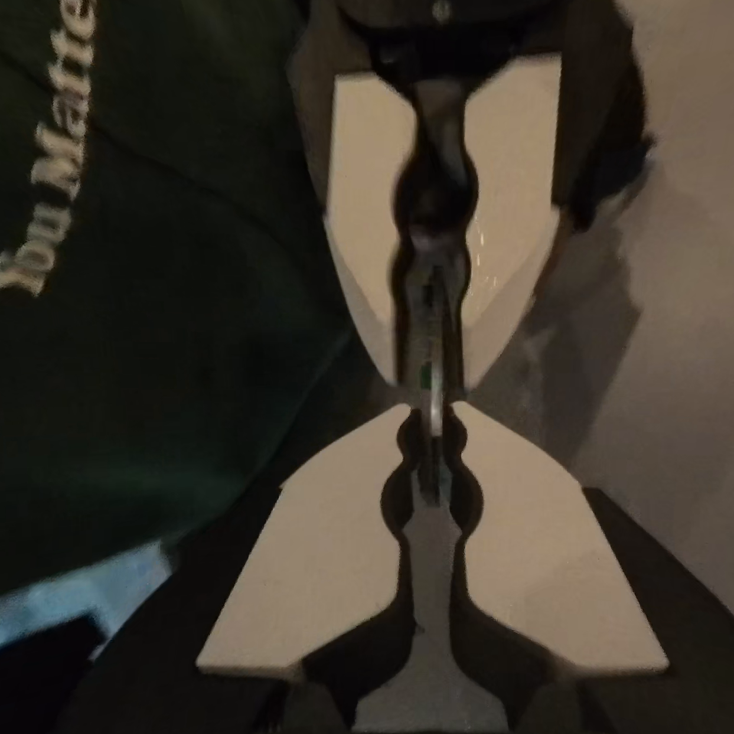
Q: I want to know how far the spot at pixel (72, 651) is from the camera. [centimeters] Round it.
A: 81 centimeters
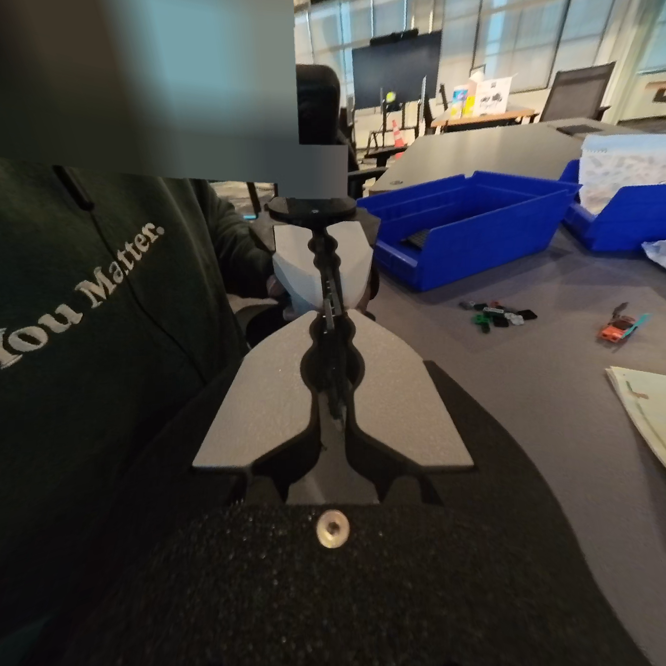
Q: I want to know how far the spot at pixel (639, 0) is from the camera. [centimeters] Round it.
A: 439 centimeters
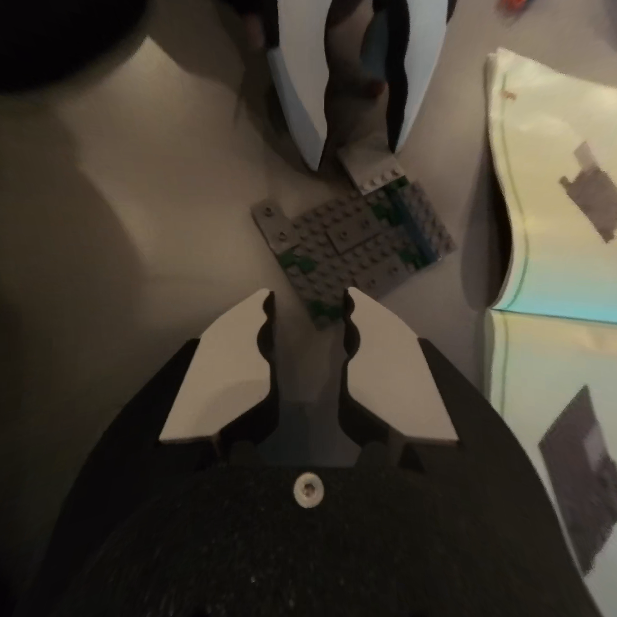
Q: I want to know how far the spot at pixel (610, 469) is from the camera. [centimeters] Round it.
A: 17 centimeters
